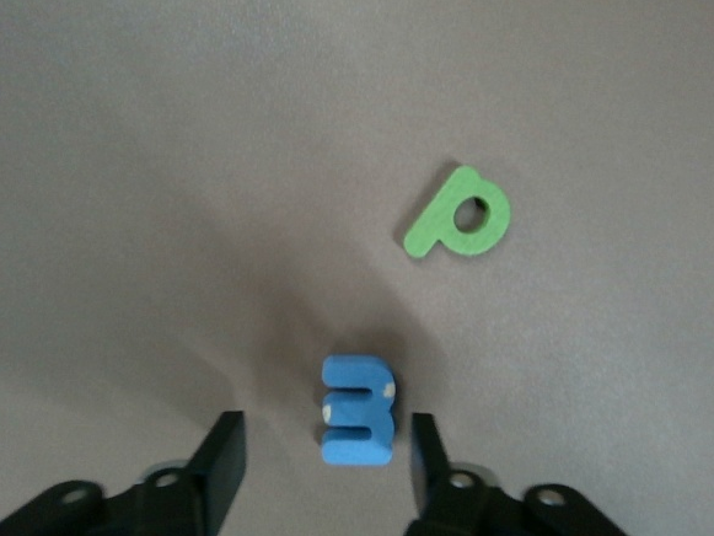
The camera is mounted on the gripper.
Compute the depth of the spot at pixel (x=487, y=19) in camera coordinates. 5.7 in
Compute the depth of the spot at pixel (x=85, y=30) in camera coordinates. 5.6 in
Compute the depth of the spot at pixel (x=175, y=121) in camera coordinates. 5.8 in
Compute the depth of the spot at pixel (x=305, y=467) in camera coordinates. 6.5 in
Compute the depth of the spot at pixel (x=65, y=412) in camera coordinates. 6.3 in
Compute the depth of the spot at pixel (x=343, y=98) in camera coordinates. 5.8 in
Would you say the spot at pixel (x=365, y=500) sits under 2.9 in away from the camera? no
